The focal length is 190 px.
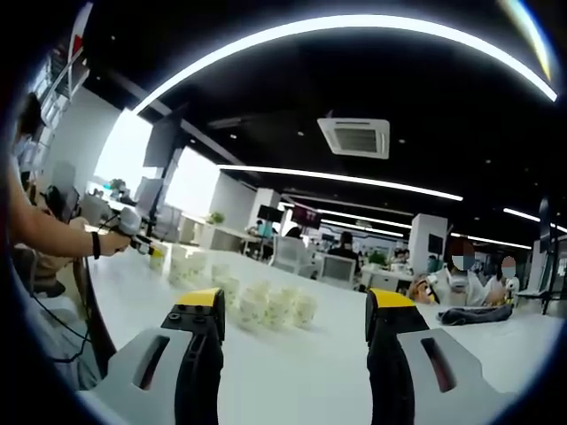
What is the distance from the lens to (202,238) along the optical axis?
404.1 centimetres

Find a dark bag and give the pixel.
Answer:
(466,314)

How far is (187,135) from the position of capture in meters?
4.274

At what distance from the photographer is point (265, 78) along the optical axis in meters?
2.159

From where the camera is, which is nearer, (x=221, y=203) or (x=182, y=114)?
(x=182, y=114)

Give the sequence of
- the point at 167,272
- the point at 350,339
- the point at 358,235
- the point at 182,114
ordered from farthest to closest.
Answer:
the point at 358,235 → the point at 182,114 → the point at 167,272 → the point at 350,339

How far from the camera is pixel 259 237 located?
441.9cm

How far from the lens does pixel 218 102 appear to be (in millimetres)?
2896

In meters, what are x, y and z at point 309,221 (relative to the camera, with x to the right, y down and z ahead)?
(0.302, 0.282, 3.381)

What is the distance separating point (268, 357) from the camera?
10.78 inches

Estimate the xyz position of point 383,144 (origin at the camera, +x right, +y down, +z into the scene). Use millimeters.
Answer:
(1260, -860, 2308)

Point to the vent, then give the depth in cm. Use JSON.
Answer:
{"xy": [354, 136], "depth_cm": 236.9}

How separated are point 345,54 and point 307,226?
275.7 centimetres

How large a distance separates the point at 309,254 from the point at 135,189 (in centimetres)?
435.6

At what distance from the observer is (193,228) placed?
182.26 inches

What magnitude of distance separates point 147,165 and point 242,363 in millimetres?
1336

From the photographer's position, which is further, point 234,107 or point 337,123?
point 234,107

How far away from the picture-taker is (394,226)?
5.623 m

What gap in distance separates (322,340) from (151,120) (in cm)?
543.8
